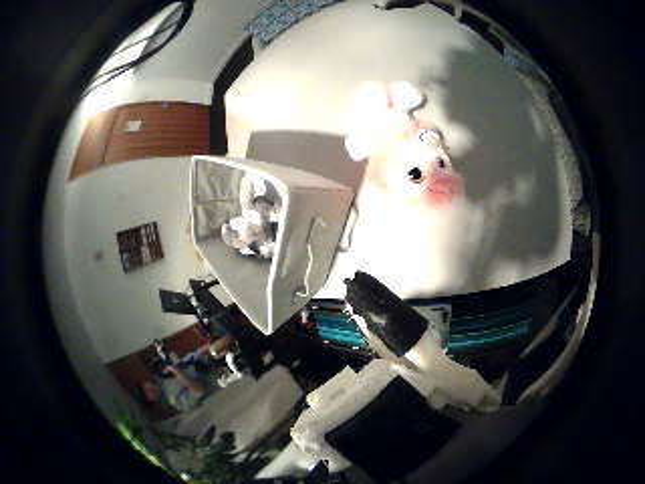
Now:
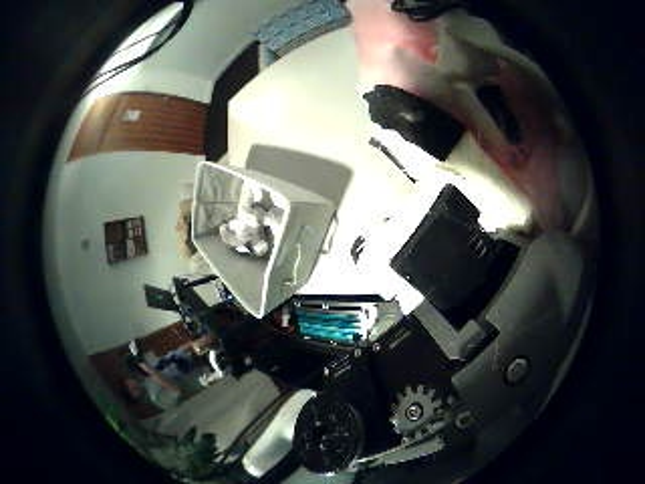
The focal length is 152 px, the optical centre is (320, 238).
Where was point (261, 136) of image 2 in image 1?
[261, 121]
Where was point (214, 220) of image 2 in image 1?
[216, 221]
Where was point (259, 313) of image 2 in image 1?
[266, 328]
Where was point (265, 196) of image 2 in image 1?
[269, 189]
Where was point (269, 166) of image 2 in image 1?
[272, 154]
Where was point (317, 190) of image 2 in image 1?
[330, 175]
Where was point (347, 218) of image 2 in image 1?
[368, 206]
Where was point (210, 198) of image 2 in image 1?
[209, 197]
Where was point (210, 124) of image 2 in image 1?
[213, 125]
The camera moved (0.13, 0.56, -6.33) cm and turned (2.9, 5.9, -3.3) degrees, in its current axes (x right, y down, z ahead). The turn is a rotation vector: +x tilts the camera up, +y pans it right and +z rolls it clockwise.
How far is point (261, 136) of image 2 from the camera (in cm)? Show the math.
Same point in image 1: (261, 121)
Lens distortion: too large to triangulate
Depth by eye ≈ 39.8 cm
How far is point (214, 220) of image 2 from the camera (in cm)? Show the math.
Same point in image 1: (216, 221)
Lens distortion: too large to triangulate
Depth by eye ≈ 41.5 cm
